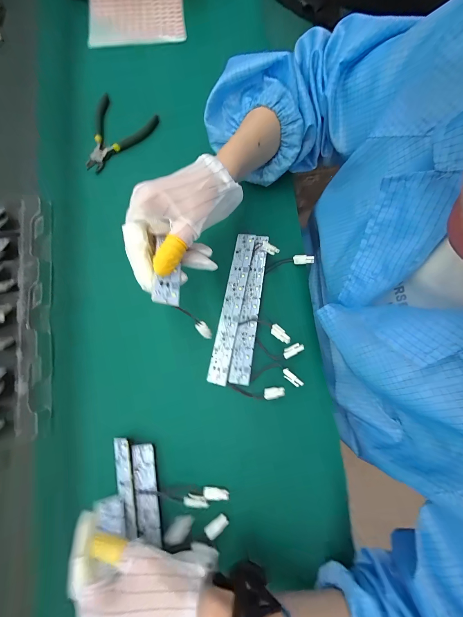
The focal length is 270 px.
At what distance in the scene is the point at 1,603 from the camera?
290 mm

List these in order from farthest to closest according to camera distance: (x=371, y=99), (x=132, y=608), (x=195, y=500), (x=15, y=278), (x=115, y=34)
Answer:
(x=115, y=34) > (x=15, y=278) > (x=195, y=500) > (x=371, y=99) > (x=132, y=608)

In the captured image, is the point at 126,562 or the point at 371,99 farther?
the point at 371,99

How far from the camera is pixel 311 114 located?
0.304 meters

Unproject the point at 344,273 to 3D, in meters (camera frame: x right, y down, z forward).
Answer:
(0.113, -0.035, 0.267)

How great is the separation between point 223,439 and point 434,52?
509 millimetres

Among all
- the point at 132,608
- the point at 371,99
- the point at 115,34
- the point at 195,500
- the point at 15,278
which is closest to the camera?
the point at 132,608

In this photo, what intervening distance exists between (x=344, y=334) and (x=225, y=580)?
0.267 m

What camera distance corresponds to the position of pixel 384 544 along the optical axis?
0.815 m

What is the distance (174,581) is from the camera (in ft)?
0.747

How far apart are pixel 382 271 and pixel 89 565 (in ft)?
1.210

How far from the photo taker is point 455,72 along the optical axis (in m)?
0.193

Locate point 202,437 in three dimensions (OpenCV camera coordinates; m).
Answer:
(-0.049, 0.218, 0.449)

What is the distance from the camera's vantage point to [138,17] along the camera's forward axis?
43.3 cm

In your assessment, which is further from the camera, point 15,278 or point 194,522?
point 15,278

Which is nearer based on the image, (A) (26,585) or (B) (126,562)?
(B) (126,562)

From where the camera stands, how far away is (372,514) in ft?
2.944

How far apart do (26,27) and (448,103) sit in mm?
626

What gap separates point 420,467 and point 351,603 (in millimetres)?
130

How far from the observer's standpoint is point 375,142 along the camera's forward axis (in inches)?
10.14

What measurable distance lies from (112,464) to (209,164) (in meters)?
0.456

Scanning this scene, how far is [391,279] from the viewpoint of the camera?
0.760 ft

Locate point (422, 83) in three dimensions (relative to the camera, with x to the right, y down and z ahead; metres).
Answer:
(0.152, -0.179, 0.212)
